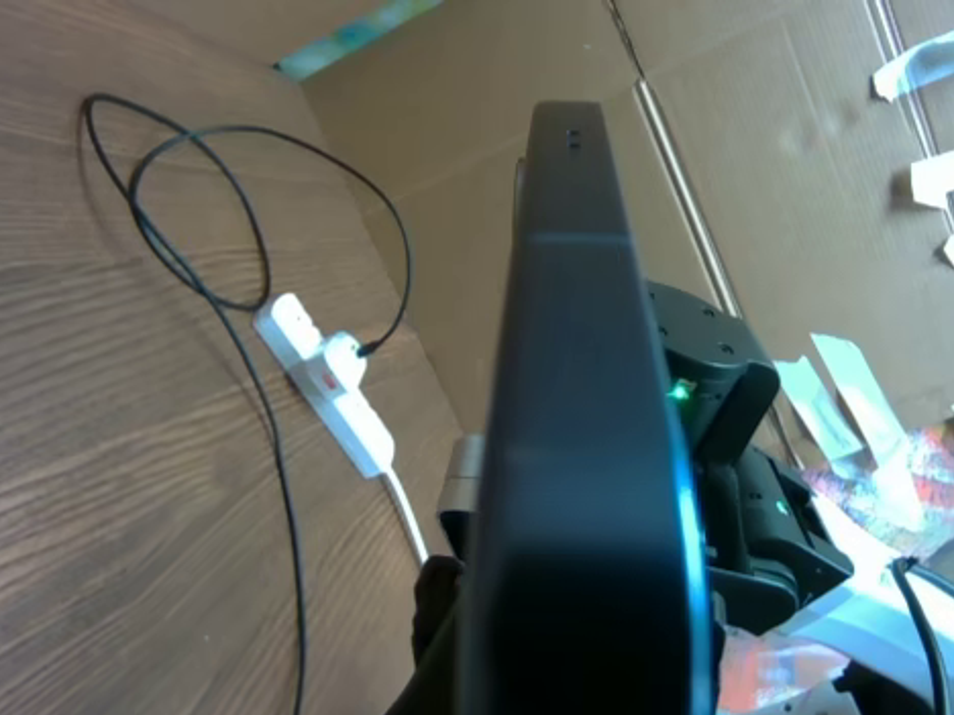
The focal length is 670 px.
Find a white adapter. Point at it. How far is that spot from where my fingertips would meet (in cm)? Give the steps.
Where the fingertips would meet: at (512, 602), depth ≈ 9.5 cm
White adapter: at (325, 365), depth ≈ 62.1 cm
Forward = object depth - fingertip depth = 62.1 - 9.5 = 52.6 cm
Right of the fingertips ≈ -18.1 cm
Down from the fingertips ≈ -3.6 cm
Straight-line distance = sqrt(forward^2 + right^2 + down^2) = sqrt(52.6^2 + (-18.1)^2 + (-3.6)^2) = 55.7 cm
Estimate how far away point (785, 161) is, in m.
0.88
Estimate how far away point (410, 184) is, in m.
0.97
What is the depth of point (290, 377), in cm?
63.2
